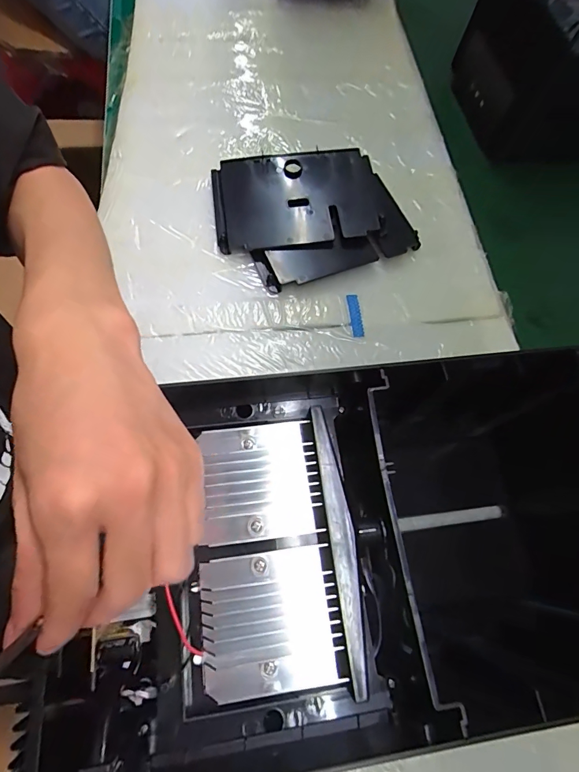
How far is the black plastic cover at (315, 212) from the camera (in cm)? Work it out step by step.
Edges: (216, 233), (418, 235)
True size ≈ 22.6 cm
Size in the image = sqrt((418 - 216)^2 + (235 - 233)^2) = 202 px
Focal length ≈ 400 px
Distance from the camera = focal length * true size / size in the image = 400 * 22.6 / 202 = 44.8 cm
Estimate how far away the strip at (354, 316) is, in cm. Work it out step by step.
Edges: (352, 294), (358, 338)
True size ≈ 4.6 cm
Size in the image = sqrt((358 - 352)^2 + (338 - 294)^2) = 44 px
Distance from the camera = focal length * true size / size in the image = 400 * 4.6 / 44 = 41.8 cm
